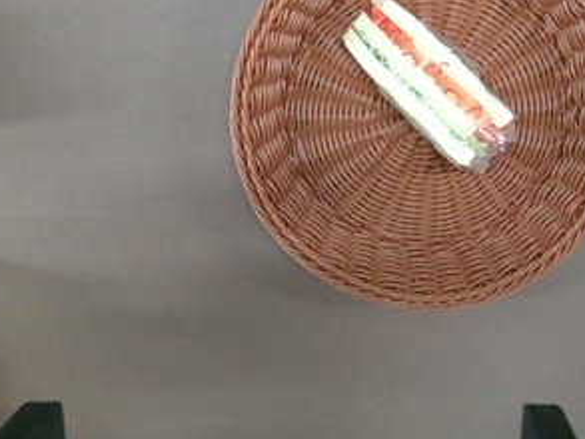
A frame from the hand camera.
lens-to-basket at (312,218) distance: 60.7 centimeters
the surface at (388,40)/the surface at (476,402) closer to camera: the surface at (388,40)
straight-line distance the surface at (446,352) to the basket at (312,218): 16.8 centimeters
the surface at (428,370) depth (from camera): 66.1 centimeters
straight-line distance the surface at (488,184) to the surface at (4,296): 41.2 centimeters
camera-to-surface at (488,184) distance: 60.2 centimeters
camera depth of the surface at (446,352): 65.5 centimeters
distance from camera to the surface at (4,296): 67.7 centimeters
